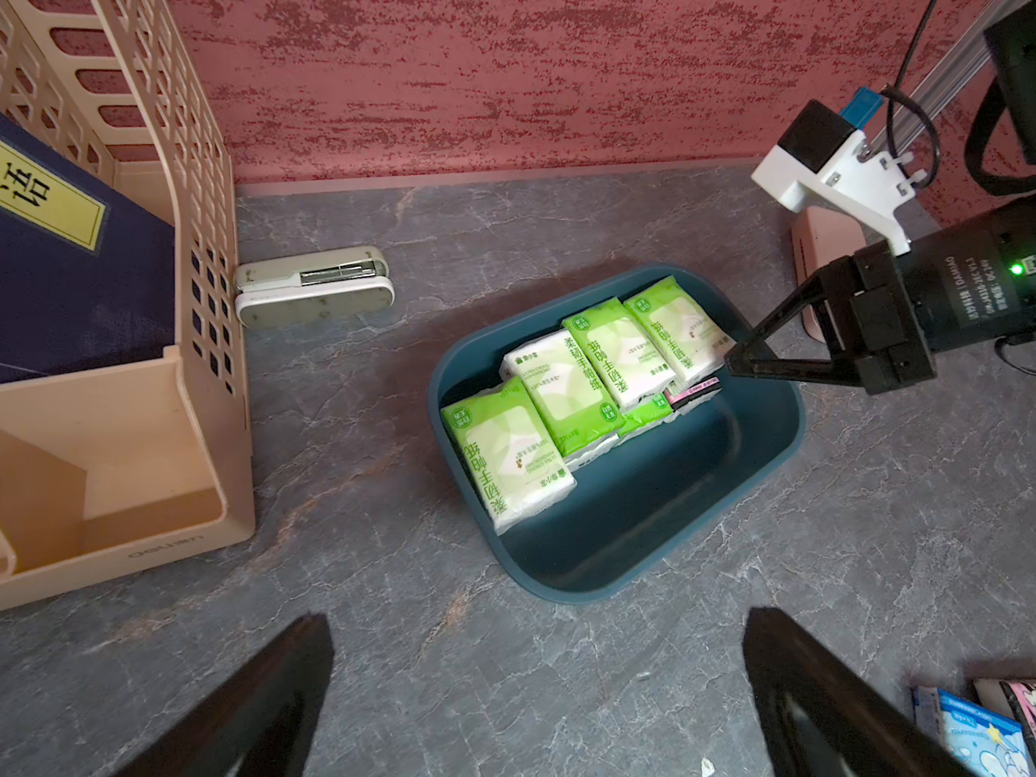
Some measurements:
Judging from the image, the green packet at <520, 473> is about 0.073 metres long.
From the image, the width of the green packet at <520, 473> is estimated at 0.051 metres.
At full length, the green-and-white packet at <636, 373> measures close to 0.074 metres.
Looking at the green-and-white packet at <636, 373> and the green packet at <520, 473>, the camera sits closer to the green packet.
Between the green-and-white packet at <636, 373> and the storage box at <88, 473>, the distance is 0.330 metres.
